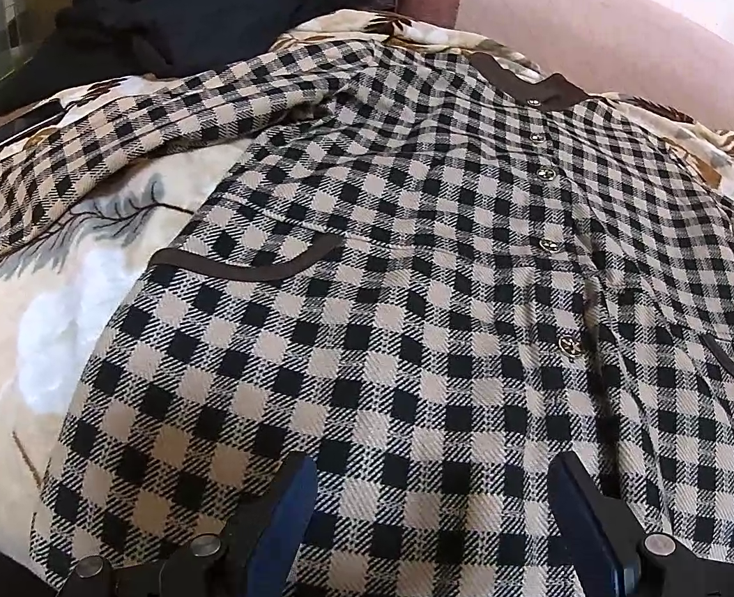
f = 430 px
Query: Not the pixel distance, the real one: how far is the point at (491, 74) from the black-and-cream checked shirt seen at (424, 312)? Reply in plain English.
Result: The distance is about 0.397 metres.
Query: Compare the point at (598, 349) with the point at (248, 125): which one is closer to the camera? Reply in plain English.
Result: It looks like the point at (598, 349) is nearer.
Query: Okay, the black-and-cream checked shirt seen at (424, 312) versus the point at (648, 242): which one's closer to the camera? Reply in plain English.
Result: The black-and-cream checked shirt seen at (424, 312), I think.
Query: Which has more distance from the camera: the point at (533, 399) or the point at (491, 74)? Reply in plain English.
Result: It's the point at (491, 74).
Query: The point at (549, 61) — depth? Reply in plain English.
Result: Approximately 0.575 metres.
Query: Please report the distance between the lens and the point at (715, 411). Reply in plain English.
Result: Its depth is about 0.175 metres.
